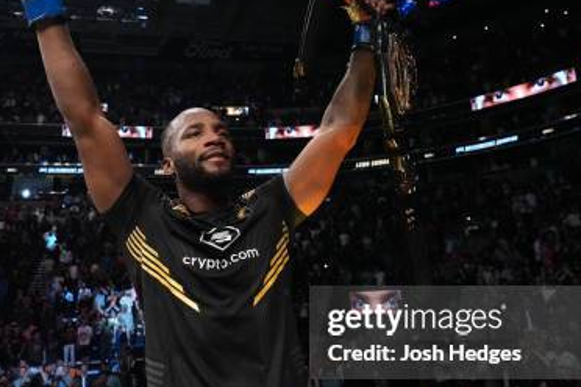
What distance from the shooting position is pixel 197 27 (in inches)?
1079

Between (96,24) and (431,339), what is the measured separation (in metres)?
18.4

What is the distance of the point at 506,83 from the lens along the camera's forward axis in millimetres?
25184

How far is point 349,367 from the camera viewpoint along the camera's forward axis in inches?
409

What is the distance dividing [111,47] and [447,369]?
76.7 feet

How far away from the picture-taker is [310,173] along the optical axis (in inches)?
80.1

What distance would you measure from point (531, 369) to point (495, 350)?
0.55 metres

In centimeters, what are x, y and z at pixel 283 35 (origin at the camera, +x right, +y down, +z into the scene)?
(-37, -708, 2895)

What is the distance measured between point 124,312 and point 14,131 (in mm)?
15691

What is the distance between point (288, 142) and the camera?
30.2 meters

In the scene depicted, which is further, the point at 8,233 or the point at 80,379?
the point at 8,233

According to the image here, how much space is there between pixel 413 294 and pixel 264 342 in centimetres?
1010

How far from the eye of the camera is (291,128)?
28725 mm

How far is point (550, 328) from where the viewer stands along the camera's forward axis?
34.3 feet

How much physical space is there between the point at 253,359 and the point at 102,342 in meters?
13.8

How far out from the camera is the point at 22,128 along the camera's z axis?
88.3ft

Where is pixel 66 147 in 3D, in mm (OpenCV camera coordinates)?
(-10255, -2125, 28313)

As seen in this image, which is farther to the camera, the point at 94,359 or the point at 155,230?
the point at 94,359

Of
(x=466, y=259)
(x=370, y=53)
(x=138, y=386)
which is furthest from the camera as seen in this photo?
(x=466, y=259)

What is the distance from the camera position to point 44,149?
28.3 m

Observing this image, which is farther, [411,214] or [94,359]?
[94,359]

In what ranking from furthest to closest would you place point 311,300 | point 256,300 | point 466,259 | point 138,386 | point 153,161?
point 153,161 > point 466,259 > point 311,300 > point 138,386 > point 256,300

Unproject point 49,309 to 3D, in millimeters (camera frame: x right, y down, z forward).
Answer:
(-6568, 3164, 16599)
